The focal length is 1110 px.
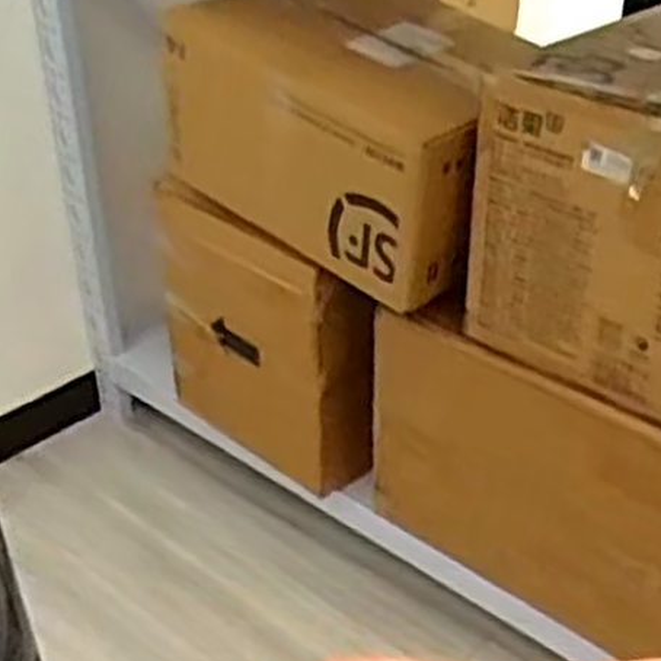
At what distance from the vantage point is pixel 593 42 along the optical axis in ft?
3.744

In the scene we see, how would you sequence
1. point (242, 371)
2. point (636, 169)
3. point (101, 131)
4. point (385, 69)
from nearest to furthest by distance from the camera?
point (636, 169) < point (385, 69) < point (242, 371) < point (101, 131)

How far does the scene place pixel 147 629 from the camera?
1432 millimetres

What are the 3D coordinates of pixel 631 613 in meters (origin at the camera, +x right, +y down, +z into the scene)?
(0.318, 0.300, 1.140)

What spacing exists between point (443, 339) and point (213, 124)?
0.358 metres

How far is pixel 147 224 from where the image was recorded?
1684 millimetres

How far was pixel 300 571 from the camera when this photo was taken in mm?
1517

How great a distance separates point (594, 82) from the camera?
102.3cm

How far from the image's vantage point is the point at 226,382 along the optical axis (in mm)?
1481

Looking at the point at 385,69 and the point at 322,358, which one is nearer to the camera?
the point at 385,69

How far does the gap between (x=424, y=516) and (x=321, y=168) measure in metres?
0.461

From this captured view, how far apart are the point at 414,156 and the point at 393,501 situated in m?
0.492

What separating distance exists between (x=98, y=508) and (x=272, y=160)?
0.662m

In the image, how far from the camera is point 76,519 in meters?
1.632

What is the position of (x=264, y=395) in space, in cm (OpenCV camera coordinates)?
(-8.4, 8.3, 143.0)

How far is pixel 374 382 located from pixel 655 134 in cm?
49.0

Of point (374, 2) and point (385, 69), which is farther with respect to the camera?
point (374, 2)

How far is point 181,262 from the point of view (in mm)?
1463

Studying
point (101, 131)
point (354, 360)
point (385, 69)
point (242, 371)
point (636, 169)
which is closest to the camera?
point (636, 169)

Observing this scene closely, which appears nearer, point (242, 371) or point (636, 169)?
point (636, 169)

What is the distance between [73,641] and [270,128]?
673 mm

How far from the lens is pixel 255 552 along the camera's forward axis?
153.8 centimetres

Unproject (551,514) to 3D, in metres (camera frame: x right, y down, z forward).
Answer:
(0.244, 0.204, 1.206)
